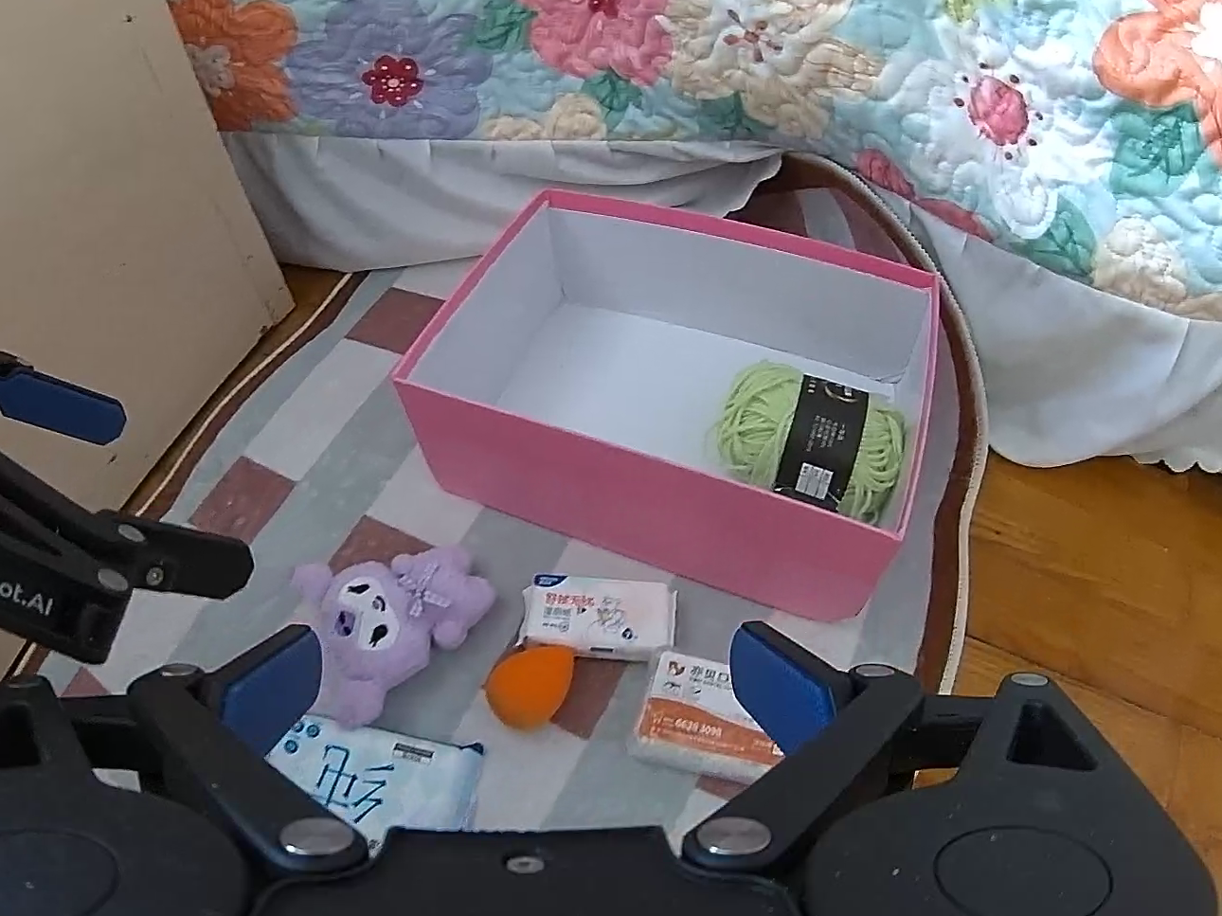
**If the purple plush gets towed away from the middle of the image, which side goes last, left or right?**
right

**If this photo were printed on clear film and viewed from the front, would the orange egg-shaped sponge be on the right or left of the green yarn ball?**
left

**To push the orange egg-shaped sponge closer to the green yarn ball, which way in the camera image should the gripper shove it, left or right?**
right

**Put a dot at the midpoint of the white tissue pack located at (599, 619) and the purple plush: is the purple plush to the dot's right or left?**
left

